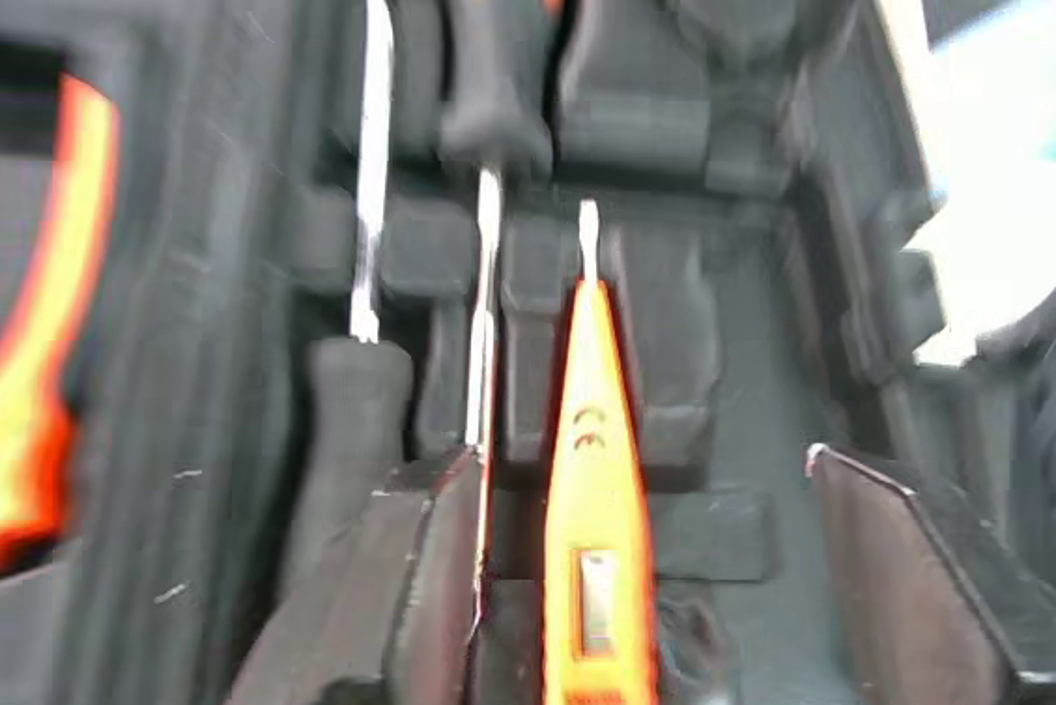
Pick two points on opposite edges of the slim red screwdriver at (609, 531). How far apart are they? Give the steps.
Physical size ≈ 1.9 cm
Endpoints: (547, 532), (650, 531)
Apparent size = sqrt((650 - 547)^2 + (532 - 531)^2) = 103 px
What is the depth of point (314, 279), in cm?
13.6
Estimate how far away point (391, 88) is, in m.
0.157
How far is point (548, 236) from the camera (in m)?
0.145
